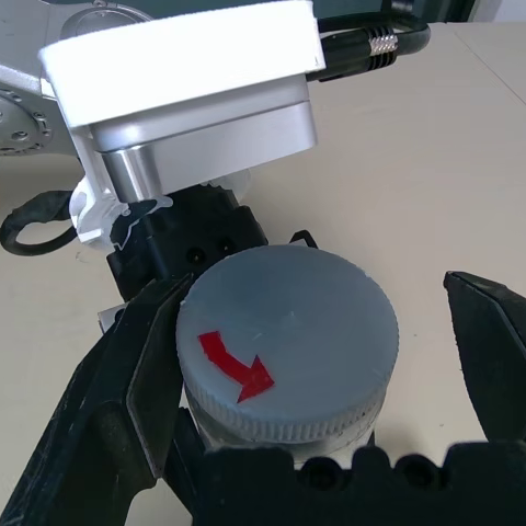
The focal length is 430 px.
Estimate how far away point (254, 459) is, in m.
0.061
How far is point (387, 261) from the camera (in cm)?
36.2
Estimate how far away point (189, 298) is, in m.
0.106
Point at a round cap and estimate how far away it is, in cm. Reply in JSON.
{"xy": [286, 336], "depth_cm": 9.9}
